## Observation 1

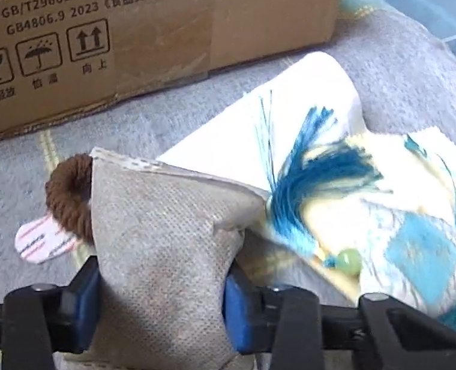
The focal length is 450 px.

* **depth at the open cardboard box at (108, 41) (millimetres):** 202
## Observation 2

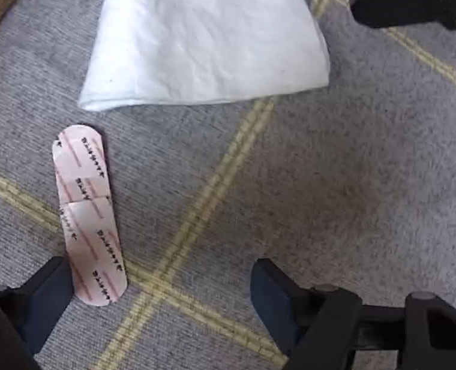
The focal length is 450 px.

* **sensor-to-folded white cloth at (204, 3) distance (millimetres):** 168
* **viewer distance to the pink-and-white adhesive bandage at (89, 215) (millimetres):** 164
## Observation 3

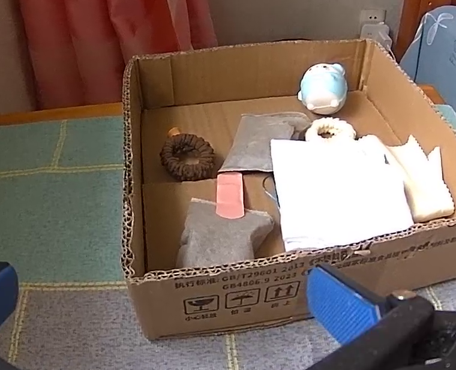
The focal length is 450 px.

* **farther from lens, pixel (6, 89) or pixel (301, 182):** pixel (6, 89)
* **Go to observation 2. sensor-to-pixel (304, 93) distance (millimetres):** 187
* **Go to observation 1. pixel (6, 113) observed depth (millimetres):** 199
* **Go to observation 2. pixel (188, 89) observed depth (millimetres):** 162
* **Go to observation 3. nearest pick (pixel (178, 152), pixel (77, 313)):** pixel (77, 313)
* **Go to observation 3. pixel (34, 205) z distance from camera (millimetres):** 367
